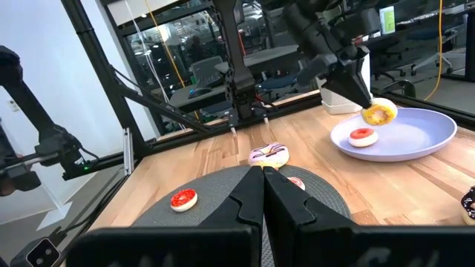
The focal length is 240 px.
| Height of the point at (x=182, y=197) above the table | 0.02 m |
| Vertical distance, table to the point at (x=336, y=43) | 0.20 m |
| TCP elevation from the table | 0.19 m |
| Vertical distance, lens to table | 0.24 m |
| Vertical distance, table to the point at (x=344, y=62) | 0.18 m |
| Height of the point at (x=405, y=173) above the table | 0.00 m |
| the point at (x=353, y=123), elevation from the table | 0.02 m |
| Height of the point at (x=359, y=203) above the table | 0.00 m |
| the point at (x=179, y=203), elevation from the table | 0.02 m |
